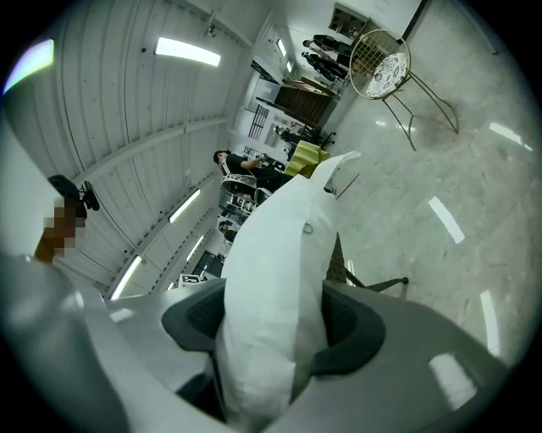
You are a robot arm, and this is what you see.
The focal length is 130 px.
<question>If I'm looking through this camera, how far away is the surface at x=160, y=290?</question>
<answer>It's roughly 3.07 meters from the lens.</answer>
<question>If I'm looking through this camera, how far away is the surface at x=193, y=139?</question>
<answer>It's roughly 2.43 meters from the lens.</answer>
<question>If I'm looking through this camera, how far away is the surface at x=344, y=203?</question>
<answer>It's roughly 1.32 meters from the lens.</answer>
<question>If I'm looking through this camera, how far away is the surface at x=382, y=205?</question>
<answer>It's roughly 0.80 meters from the lens.</answer>
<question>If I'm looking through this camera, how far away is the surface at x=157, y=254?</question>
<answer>It's roughly 2.83 meters from the lens.</answer>
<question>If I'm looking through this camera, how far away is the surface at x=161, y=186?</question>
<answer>It's roughly 2.17 meters from the lens.</answer>
